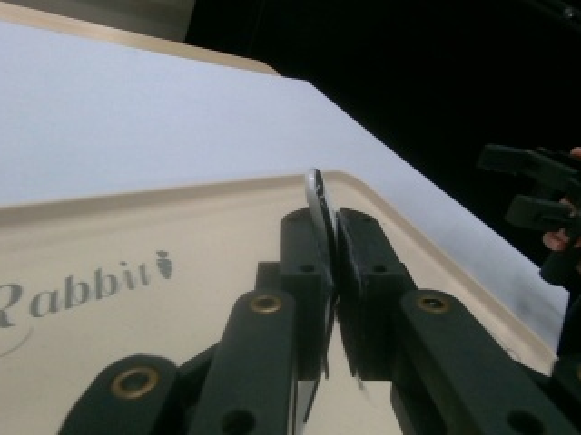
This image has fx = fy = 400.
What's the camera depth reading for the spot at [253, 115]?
approximately 43.7 cm
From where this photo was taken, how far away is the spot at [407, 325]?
approximately 6.8 cm
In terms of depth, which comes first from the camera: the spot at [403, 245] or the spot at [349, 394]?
the spot at [349, 394]
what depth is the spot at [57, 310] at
approximately 16.4 cm
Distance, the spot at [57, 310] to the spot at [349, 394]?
approximately 14.6 cm
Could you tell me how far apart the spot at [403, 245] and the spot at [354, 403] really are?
approximately 19.2 cm
